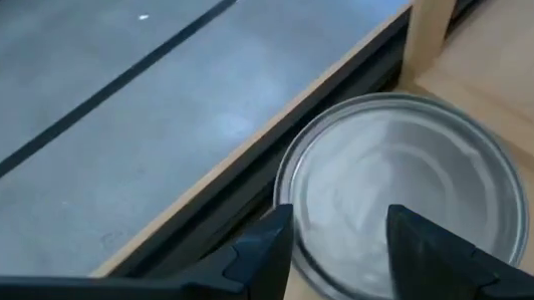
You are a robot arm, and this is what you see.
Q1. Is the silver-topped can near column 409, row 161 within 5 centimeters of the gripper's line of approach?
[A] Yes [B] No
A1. [A] Yes

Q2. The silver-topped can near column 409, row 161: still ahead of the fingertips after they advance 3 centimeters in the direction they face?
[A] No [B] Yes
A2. [A] No

